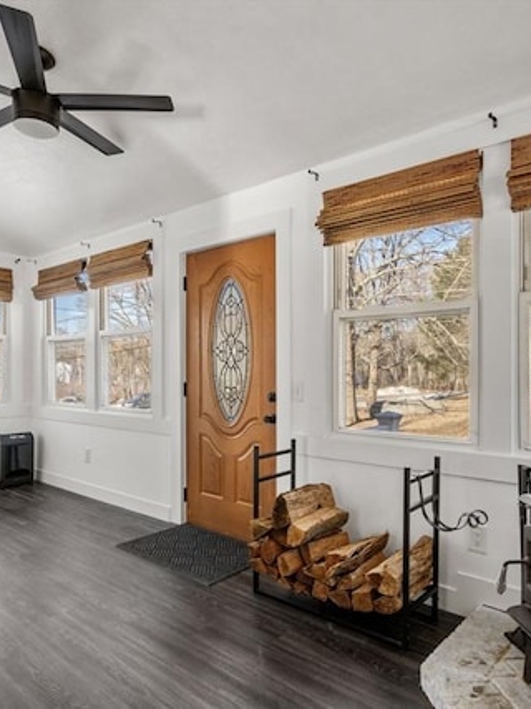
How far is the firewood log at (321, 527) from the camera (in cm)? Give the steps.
Endpoints: (285, 538), (348, 513)
Physical span ≈ 35.9 cm
Span in the image = sqrt((348 - 285)^2 + (538 - 513)^2) = 68 px
Focal length ≈ 500 px
Depth = focal length * physical span / span in the image = 500 * 35.9 / 68 = 264.0 cm
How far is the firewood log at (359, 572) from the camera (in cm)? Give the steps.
Endpoints: (338, 589), (385, 555)
Physical span ≈ 27.8 cm
Span in the image = sqrt((385 - 338)^2 + (589 - 555)^2) = 58 px
Depth = focal length * physical span / span in the image = 500 * 27.8 / 58 = 239.7 cm
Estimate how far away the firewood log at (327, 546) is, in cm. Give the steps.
Endpoints: (302, 557), (348, 534)
Physical span ≈ 27.0 cm
Span in the image = sqrt((348 - 302)^2 + (557 - 534)^2) = 51 px
Depth = focal length * physical span / span in the image = 500 * 27.0 / 51 = 264.7 cm
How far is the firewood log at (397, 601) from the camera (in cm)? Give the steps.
Endpoints: (373, 606), (425, 590)
Physical span ≈ 24.8 cm
Span in the image = sqrt((425 - 373)^2 + (606 - 590)^2) = 54 px
Depth = focal length * physical span / span in the image = 500 * 24.8 / 54 = 229.6 cm
